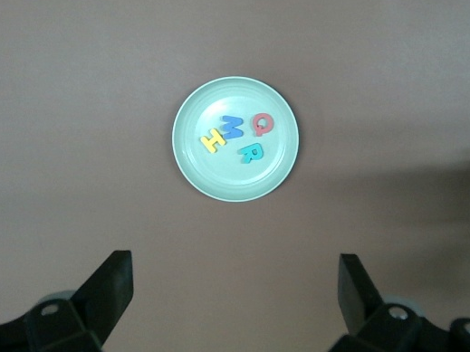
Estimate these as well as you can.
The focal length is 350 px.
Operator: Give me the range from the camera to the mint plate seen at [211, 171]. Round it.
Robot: 23 in.
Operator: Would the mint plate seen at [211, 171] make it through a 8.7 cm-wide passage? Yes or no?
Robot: No.
